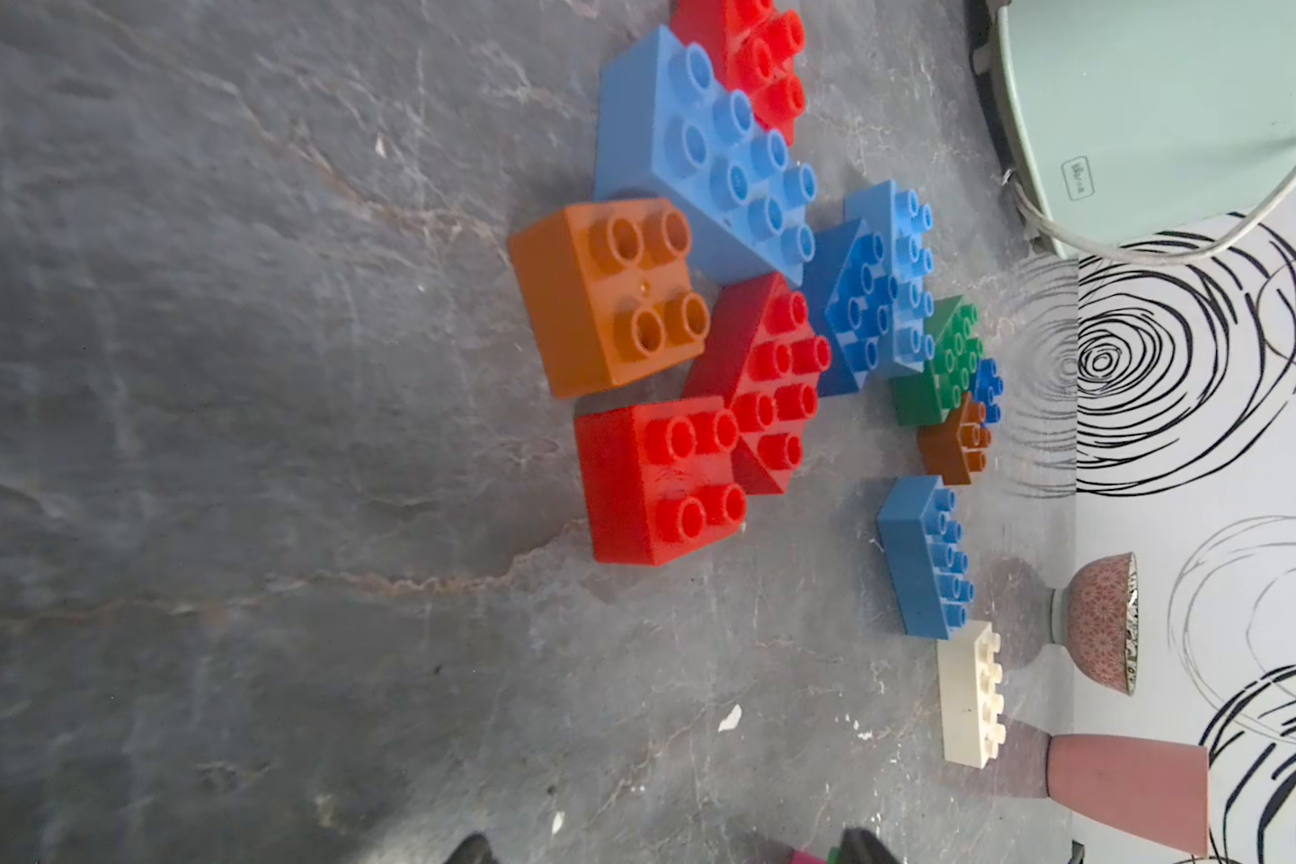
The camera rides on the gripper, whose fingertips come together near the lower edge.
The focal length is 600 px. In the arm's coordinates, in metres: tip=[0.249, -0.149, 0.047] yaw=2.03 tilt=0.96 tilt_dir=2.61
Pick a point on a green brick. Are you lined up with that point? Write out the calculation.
Green brick: at (926, 396)
Going straight down, the gripper lands at: (513, 780)
Error right in the picture ≈ 0.206 m
Error up in the picture ≈ 0.096 m
Picture right, in the arm's axes = (cos(yaw), sin(yaw)) = (cos(2.03), sin(2.03)) = (-0.443, 0.896)
Picture up, in the arm's axes = (-sin(yaw), cos(yaw)) = (-0.896, -0.443)
Move = error right × picture right + error up × picture up = 0.206 × (-0.443, 0.896) + 0.096 × (-0.896, -0.443) = (-0.177, 0.142) m
Target = tip + move = (0.249, -0.149) + (-0.177, 0.142) = (0.072, -0.007) m
Length of the move = √((-0.177)² + 0.142²) = 0.227 m
Lined up (within 0.02 m)? 0.227 ≥ 0.02, so no
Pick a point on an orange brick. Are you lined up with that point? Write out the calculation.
Orange brick: at (602, 272)
Going straight down, the gripper lands at: (513, 780)
Error right in the picture ≈ 0.008 m
Error up in the picture ≈ 0.093 m
Picture right, in the arm's axes = (cos(yaw), sin(yaw)) = (cos(2.03), sin(2.03)) = (-0.443, 0.896)
Picture up, in the arm's axes = (-sin(yaw), cos(yaw)) = (-0.896, -0.443)
Move = error right × picture right + error up × picture up = 0.008 × (-0.443, 0.896) + 0.093 × (-0.896, -0.443) = (-0.087, -0.034) m
Target = tip + move = (0.249, -0.149) + (-0.087, -0.034) = (0.162, -0.183) m
Length of the move = √((-0.087)² + (-0.034)²) = 0.093 m
Lined up (within 0.02 m)? 0.093 ≥ 0.02, so no
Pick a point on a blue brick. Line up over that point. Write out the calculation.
Blue brick: at (686, 146)
Going straight down, the gripper lands at: (513, 780)
Error right in the picture ≈ 0.029 m
Error up in the picture ≈ 0.123 m
Picture right, in the arm's axes = (cos(yaw), sin(yaw)) = (cos(2.03), sin(2.03)) = (-0.443, 0.896)
Picture up, in the arm's axes = (-sin(yaw), cos(yaw)) = (-0.896, -0.443)
Move = error right × picture right + error up × picture up = 0.029 × (-0.443, 0.896) + 0.123 × (-0.896, -0.443) = (-0.123, -0.029) m
Target = tip + move = (0.249, -0.149) + (-0.123, -0.029) = (0.126, -0.178) m
Length of the move = √((-0.123)² + (-0.029)²) = 0.126 m
Lined up before the move (within 0.02 m)? 0.126 ≥ 0.02, so no
